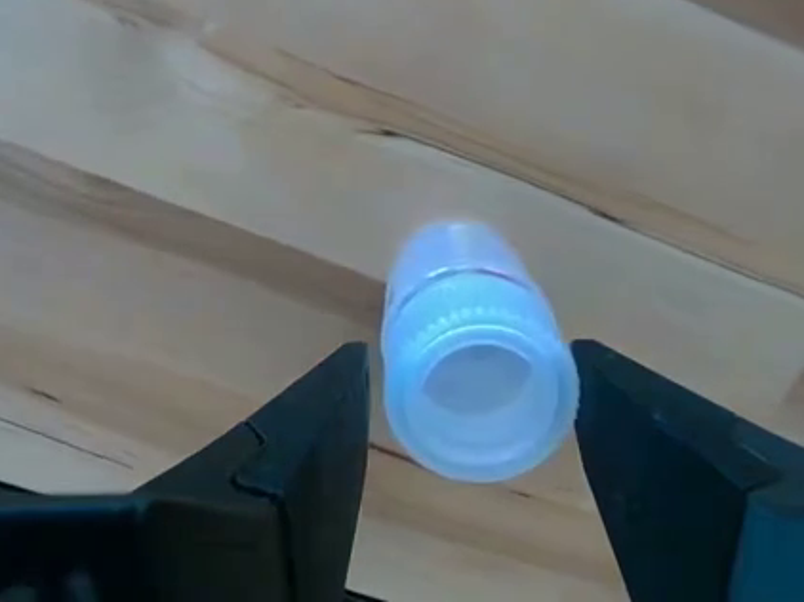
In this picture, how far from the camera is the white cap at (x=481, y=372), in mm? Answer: 94 mm
